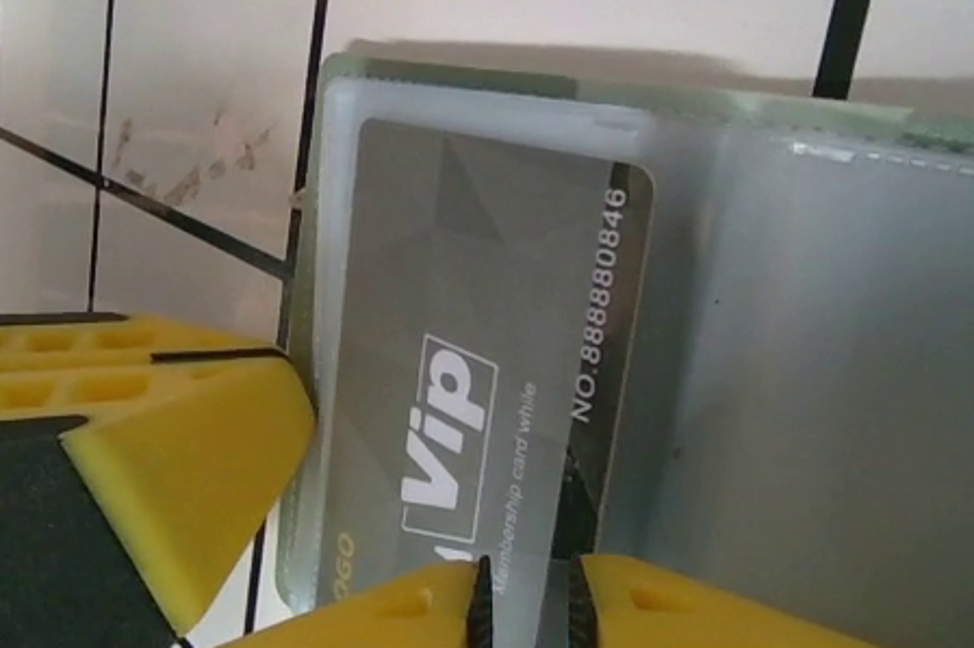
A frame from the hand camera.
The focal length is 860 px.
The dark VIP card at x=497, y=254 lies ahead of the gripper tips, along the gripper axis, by 1.2 in.
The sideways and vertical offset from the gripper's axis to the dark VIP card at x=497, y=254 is 0.2 in to the left and 1.1 in up.
